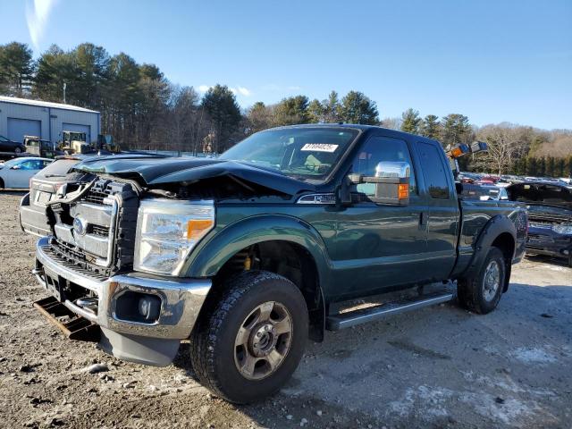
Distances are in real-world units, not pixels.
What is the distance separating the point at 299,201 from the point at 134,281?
129 cm

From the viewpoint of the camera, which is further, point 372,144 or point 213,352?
point 372,144

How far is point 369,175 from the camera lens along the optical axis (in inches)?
157

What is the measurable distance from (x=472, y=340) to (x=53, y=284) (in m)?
4.09

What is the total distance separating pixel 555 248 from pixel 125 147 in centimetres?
5772

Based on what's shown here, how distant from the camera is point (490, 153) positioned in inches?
2793

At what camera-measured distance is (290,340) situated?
324cm

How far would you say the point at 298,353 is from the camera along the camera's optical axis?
3.31 m

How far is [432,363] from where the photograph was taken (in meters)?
4.15

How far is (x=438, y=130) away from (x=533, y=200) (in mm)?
61335

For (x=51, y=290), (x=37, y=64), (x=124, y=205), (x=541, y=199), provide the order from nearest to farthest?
(x=124, y=205), (x=51, y=290), (x=541, y=199), (x=37, y=64)

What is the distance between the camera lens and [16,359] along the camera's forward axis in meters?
3.49

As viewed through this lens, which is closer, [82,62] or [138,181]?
[138,181]

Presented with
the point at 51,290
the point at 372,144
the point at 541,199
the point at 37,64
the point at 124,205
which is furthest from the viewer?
the point at 37,64

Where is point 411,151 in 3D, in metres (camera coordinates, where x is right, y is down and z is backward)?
(1.27, -0.64, -4.58)

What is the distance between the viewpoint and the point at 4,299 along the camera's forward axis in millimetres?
4762

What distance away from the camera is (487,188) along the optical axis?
21.3 feet

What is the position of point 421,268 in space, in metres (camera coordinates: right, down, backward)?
(1.35, 0.54, -4.52)

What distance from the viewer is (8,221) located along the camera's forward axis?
9961 mm

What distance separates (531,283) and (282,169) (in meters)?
6.08

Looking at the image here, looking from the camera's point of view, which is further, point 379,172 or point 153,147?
point 153,147

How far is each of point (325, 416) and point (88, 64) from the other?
228ft

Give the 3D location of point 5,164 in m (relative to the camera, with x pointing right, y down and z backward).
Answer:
(-10.70, -1.93, -17.30)
